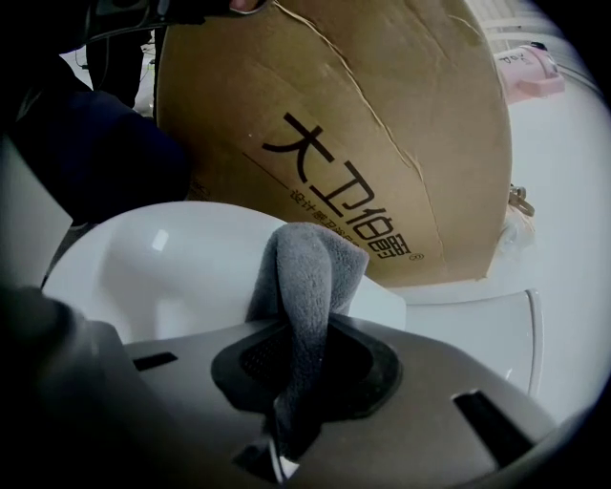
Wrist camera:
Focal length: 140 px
### camera to pixel 413,326 distance pls
Report lengths in millimeters.
242 mm

### depth of pixel 434,310
Report lengths in millimeters.
224 mm

### Along the viewing direction, how far away is pixel 184,248 (millimeters)?
76 mm

### For pixel 252,331 and pixel 347,166, whose distance to the camera is larger?
pixel 347,166

### Can you tell how far pixel 340,132 is from the camera (millimeters)?
136 mm

### how far is it pixel 413,326 to pixel 347,166
Report lengths in millimeters.
336 mm

